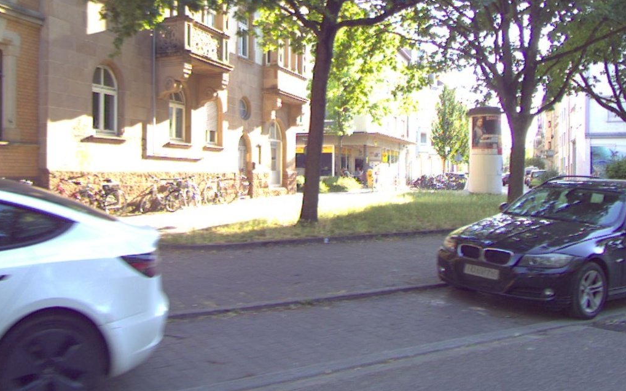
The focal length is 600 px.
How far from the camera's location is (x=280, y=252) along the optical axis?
9.75 meters

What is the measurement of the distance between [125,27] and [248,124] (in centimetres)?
1467

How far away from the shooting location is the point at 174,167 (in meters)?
19.2

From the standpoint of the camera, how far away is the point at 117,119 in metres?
16.4

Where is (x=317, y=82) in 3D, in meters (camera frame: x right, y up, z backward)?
(0.06, 2.44, -13.63)

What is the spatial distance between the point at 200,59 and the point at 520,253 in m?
13.9

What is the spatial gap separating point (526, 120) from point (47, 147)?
1350cm

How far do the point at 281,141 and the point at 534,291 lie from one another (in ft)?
77.4

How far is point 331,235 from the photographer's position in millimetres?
11897

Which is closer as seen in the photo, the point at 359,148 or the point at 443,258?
the point at 443,258

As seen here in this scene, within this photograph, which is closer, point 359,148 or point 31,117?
point 31,117

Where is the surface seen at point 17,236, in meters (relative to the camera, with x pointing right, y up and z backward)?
(-1.79, -0.25, -3.47)

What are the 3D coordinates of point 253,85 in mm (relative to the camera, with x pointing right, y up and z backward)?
(-2644, 4617, -26126)

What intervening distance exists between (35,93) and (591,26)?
52.5ft

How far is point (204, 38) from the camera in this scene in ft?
62.9

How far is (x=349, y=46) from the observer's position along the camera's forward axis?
74.4 ft

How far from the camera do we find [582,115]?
5051cm

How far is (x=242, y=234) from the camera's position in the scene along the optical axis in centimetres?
1100

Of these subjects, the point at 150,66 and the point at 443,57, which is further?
the point at 443,57

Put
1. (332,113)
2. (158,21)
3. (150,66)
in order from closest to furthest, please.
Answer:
(158,21), (150,66), (332,113)

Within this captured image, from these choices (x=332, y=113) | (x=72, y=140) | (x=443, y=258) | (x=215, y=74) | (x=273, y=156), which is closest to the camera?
(x=443, y=258)

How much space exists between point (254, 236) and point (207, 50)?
10.4 m

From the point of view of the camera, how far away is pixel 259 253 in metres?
9.60
